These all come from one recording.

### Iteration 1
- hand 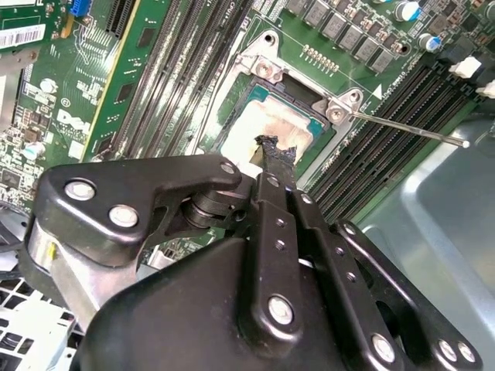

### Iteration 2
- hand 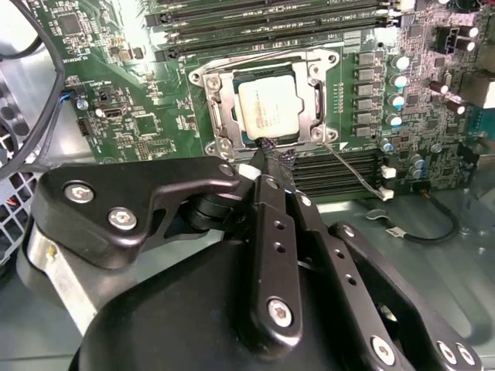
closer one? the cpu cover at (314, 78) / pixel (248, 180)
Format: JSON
{"answer": "pixel (248, 180)"}
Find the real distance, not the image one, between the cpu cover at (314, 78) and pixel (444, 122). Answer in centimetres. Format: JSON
{"answer_cm": 10.7}
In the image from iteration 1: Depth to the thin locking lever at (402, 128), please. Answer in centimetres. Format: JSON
{"answer_cm": 13.1}
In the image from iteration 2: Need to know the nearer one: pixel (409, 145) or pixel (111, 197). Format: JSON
{"answer": "pixel (111, 197)"}
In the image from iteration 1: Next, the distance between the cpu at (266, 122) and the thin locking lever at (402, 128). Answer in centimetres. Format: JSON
{"answer_cm": 6.8}
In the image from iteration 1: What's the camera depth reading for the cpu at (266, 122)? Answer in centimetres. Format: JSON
{"answer_cm": 16.9}
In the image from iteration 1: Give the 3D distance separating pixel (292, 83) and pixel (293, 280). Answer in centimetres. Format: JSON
{"answer_cm": 12.2}
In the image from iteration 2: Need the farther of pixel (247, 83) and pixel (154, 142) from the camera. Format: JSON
{"answer": "pixel (154, 142)"}
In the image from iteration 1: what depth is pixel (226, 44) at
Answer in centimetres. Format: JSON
{"answer_cm": 15.4}
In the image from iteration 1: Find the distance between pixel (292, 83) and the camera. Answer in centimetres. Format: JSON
{"answer_cm": 16.5}
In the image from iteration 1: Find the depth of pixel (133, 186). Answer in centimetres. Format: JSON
{"answer_cm": 8.0}
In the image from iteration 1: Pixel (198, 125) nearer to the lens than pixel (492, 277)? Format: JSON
{"answer": false}
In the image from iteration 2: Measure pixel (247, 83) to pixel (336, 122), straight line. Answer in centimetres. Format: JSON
{"answer_cm": 7.4}
